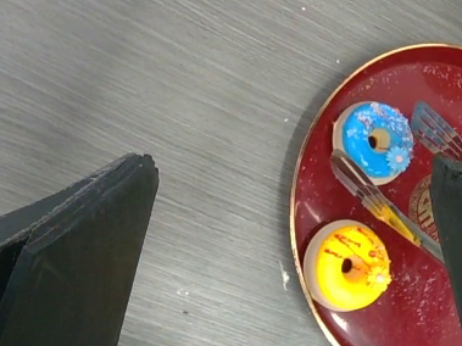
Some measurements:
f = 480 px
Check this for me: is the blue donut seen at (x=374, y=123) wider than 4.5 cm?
Yes

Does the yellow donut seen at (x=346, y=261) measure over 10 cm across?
No

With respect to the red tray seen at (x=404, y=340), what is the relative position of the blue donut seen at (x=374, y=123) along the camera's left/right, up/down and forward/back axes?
2.6 cm to the left / 18.1 cm up / 0.9 cm back

